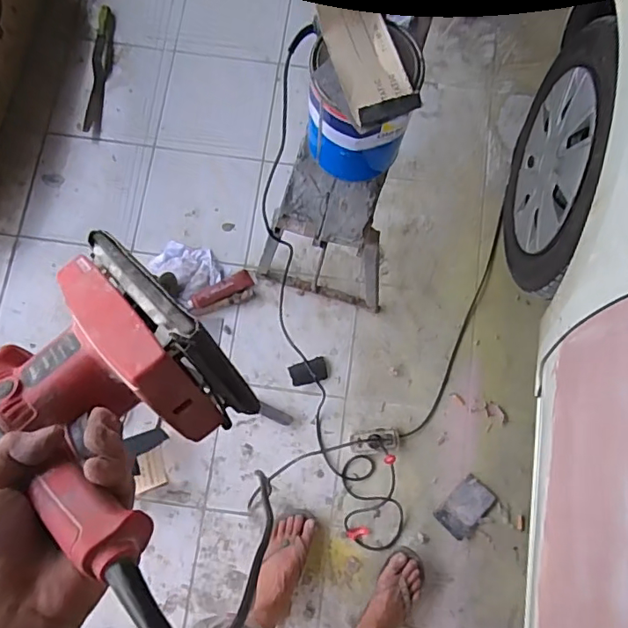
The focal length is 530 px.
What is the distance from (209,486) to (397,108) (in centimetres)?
100.5

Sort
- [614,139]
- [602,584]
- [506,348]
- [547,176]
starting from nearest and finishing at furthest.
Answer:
[602,584], [614,139], [547,176], [506,348]

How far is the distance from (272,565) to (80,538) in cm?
105.5

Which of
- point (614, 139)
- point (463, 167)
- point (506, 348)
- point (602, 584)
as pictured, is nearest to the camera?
point (602, 584)

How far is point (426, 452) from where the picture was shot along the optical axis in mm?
1350

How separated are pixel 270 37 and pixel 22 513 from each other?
5.307ft

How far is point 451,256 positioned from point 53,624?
4.435ft

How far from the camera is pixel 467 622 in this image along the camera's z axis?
124.7 cm

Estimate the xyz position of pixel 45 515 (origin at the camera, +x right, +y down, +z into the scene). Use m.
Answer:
(-0.155, 0.117, 0.305)

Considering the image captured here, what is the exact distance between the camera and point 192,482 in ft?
4.365

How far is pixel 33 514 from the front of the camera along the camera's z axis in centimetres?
31.2

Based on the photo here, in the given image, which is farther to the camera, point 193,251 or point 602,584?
point 193,251

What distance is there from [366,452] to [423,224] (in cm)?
65.3

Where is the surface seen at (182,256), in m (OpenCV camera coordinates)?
(-0.355, -0.156, 1.427)

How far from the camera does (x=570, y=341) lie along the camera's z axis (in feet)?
3.022

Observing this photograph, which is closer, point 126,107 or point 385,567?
point 385,567

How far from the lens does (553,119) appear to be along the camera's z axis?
1.241 metres

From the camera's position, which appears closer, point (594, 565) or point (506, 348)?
point (594, 565)

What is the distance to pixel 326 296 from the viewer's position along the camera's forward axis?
1.438 meters

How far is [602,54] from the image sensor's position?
105.4cm

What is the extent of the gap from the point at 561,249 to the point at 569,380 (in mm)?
326

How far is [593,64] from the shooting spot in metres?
1.085

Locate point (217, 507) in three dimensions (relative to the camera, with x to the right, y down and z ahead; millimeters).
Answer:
(-241, 484, 1323)
